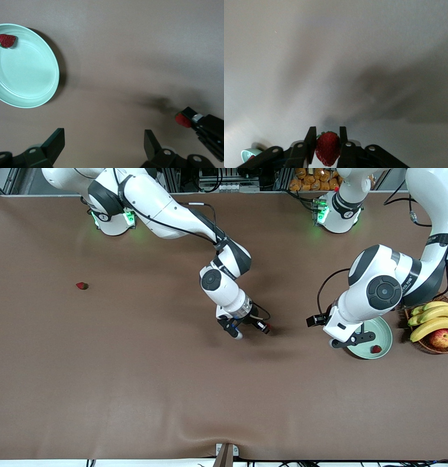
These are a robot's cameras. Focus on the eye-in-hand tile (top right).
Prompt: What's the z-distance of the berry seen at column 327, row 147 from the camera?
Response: It's roughly 14.3 centimetres from the lens.

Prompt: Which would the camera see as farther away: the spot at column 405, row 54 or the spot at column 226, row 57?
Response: The spot at column 226, row 57, it's more distant.

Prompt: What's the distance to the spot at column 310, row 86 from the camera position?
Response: Approximately 20.4 centimetres.

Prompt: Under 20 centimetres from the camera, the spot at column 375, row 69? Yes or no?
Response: Yes.

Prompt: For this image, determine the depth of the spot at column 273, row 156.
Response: The spot at column 273, row 156 sits about 10.1 centimetres away.

